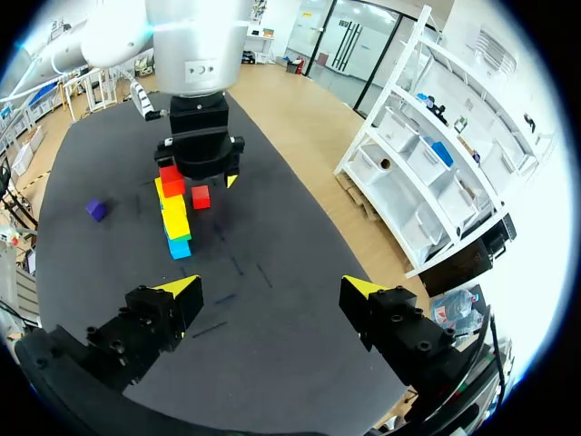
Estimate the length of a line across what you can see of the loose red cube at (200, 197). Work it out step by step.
True size ≈ 4.2 cm
Endpoints: (199, 185), (202, 209)
Size in pixels = sqrt((202 - 199)^2 + (209 - 185)^2) = 24 px
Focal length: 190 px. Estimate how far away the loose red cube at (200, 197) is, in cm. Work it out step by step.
Distance from the camera = focal length * true size / size in pixels = 190 * 4.2 / 24 = 33.2 cm
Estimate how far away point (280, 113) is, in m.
1.99
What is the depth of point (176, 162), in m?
0.19
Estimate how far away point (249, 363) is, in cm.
21.1
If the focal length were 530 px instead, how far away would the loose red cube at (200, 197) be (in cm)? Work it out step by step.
Distance from the camera = focal length * true size / size in pixels = 530 * 4.2 / 24 = 92.8 cm
